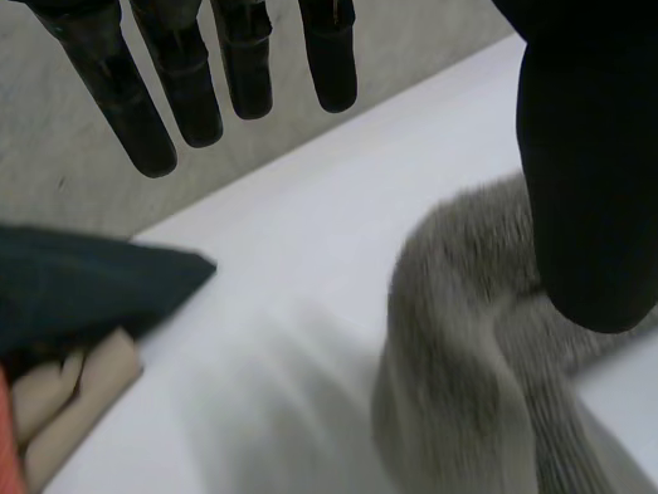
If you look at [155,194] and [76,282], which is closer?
[76,282]

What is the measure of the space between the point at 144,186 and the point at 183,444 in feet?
1.524

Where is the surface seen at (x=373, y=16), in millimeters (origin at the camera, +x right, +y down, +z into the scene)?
(65, -340, 733)

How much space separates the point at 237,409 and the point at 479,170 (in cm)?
26.5

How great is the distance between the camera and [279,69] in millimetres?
690

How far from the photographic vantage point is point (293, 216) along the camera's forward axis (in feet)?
1.540

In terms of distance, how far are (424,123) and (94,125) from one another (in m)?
0.396

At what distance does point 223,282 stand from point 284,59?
40.9cm

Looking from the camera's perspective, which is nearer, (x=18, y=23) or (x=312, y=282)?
(x=312, y=282)

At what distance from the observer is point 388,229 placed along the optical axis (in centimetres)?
37.0

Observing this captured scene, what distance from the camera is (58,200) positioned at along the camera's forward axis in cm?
60.5

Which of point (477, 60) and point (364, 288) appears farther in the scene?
point (477, 60)

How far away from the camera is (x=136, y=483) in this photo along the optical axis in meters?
0.239

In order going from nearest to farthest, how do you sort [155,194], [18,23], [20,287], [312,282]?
1. [20,287]
2. [312,282]
3. [18,23]
4. [155,194]

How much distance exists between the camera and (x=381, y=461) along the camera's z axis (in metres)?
0.199

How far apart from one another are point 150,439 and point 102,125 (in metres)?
0.463

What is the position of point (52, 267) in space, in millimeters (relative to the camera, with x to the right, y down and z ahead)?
(-177, 13, 315)

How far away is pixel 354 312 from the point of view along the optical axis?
0.295m

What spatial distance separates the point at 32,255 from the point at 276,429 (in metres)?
0.206

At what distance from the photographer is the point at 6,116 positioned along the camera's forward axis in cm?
56.2

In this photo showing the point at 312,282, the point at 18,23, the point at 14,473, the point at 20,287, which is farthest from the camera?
the point at 18,23

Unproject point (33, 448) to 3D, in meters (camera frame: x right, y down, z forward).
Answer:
(-0.159, 0.108, 0.263)

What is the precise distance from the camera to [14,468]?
9.36 inches
